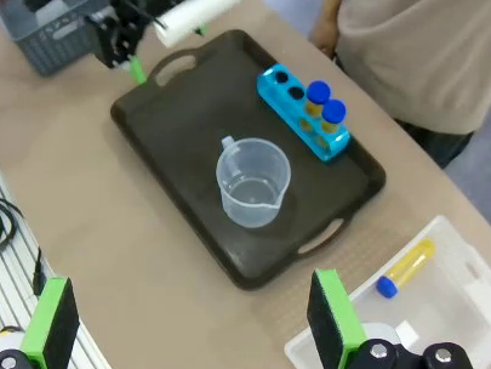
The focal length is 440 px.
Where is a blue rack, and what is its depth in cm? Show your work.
Pixel: (280, 90)
Endpoints: (263, 72), (341, 150)
Size in the image = √((341 − 263)² + (150 − 72)²) = 110 px
Real size ≈ 17.5 cm
Distance = focal length × real size ÷ size in the image = 440 × 17.5 ÷ 110 = 70.0 cm
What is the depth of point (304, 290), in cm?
59.6
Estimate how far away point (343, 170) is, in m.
0.664
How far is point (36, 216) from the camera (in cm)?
69.7
